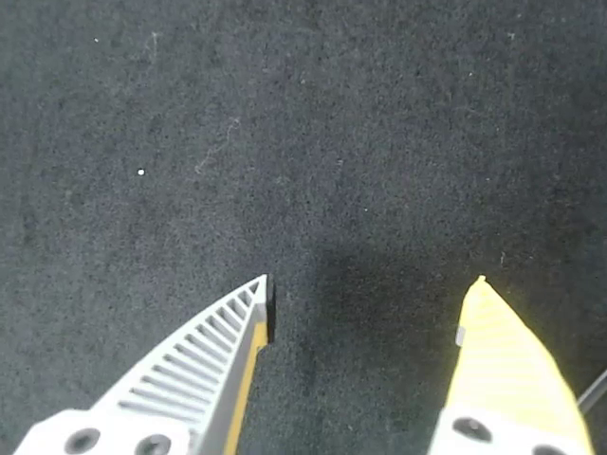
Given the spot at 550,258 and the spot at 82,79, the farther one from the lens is the spot at 82,79.
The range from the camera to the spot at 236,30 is 174 millimetres.
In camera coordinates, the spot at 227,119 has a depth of 170 millimetres.
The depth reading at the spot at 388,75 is 163 millimetres.
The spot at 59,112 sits 181 millimetres from the camera.
